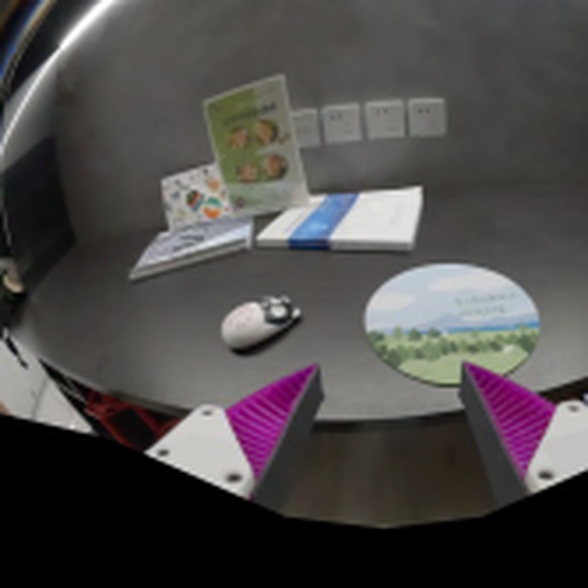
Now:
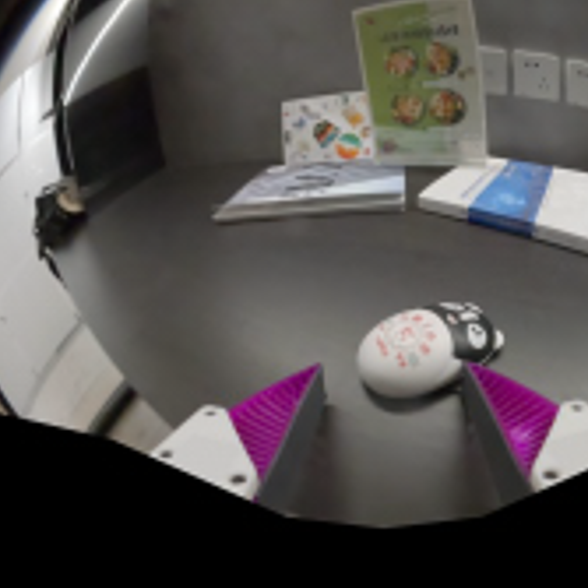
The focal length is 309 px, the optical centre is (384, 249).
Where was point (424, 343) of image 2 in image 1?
[247, 316]
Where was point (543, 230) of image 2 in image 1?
[336, 243]
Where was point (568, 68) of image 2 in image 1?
[368, 111]
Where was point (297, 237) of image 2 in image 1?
[185, 281]
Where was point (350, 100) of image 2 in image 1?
[209, 171]
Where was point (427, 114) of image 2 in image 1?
[262, 174]
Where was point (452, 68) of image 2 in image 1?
[274, 137]
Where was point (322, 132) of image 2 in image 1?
[191, 199]
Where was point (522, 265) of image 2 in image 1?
[321, 268]
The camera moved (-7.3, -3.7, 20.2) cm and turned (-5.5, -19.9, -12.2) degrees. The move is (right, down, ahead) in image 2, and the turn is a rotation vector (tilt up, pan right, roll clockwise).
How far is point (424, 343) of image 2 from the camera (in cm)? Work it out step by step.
Same point in image 1: (247, 316)
Lens distortion: too large to triangulate
Depth by eye ≈ 17.8 cm
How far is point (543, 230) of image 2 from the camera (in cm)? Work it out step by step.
Same point in image 1: (336, 243)
Lens distortion: too large to triangulate
Depth by eye ≈ 32.6 cm
